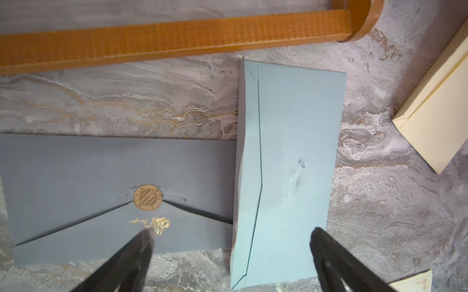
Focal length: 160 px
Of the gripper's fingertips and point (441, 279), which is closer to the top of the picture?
The gripper's fingertips are closer to the top edge than point (441, 279).
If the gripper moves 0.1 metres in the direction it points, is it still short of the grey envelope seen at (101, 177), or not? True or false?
False
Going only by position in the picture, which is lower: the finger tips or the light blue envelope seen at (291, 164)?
The finger tips are lower in the picture.
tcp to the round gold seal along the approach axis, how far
0.054 metres in the pointing direction.
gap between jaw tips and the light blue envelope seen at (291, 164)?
Looks like 0.104 metres.
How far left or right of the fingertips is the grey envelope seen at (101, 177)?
0.116 metres to the left or so.
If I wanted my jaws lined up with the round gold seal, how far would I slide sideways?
It's 0.079 metres to the left.
